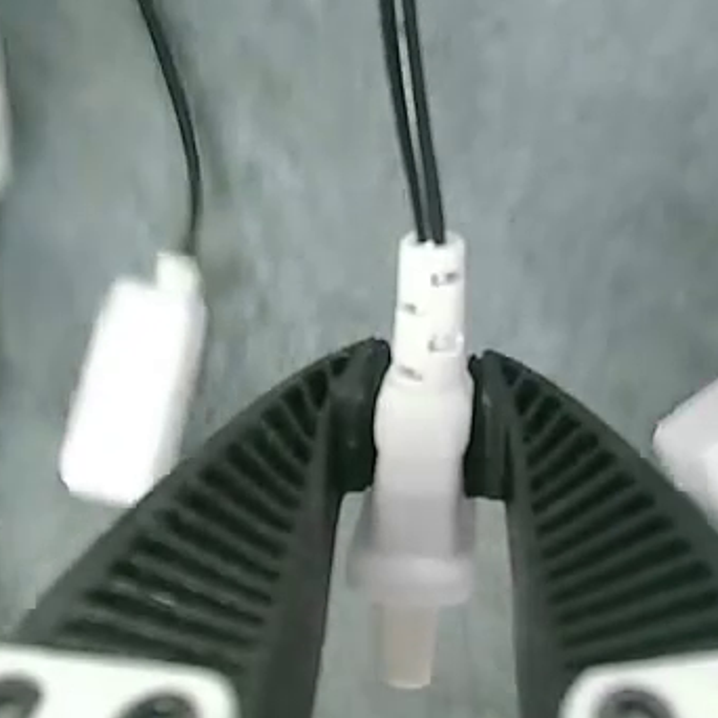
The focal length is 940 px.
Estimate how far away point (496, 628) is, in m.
0.27
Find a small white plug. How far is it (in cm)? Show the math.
Location: (139, 378)
Opposite edges: (106, 502), (169, 254)
Size in pixels = √((169 − 106)² + (502 − 254)²) = 256 px
Real size ≈ 6.1 cm
Distance = focal length × real size / size in pixels = 940 × 6.1 / 256 = 22.4 cm
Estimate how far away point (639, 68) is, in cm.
29.0
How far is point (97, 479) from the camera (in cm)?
22.2
